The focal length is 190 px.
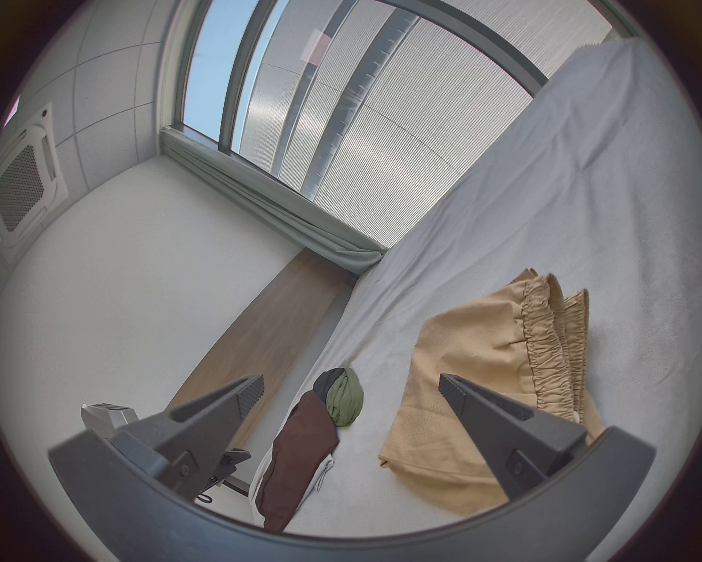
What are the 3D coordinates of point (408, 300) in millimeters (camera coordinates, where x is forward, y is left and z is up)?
(502, -159, -51)

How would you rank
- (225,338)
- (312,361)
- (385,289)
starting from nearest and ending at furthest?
1. (385,289)
2. (225,338)
3. (312,361)

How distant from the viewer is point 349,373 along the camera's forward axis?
48.8cm

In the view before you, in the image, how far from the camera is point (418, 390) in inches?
8.24

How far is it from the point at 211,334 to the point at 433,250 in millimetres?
1082

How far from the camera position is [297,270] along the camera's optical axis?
1247mm

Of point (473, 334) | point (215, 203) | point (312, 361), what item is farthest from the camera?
point (215, 203)

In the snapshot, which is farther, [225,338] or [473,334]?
[225,338]

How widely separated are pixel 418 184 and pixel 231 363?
1.35m

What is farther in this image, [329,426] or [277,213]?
[277,213]

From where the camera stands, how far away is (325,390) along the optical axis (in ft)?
1.57

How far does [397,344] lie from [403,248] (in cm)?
60.8

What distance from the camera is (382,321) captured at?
0.56m

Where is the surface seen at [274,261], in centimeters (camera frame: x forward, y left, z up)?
(123.9, 51.9, 13.7)

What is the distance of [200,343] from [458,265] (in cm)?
112.6

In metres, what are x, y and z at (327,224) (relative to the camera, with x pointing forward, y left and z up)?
(1.212, 0.146, 0.376)

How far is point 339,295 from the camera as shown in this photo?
129.4 cm

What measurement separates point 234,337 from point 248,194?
100.2cm

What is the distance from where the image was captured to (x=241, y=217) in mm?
1322

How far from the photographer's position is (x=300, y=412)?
469mm

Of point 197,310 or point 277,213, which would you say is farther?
point 277,213

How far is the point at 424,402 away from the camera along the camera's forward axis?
7.30 inches

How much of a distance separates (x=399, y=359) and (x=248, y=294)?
0.98 m
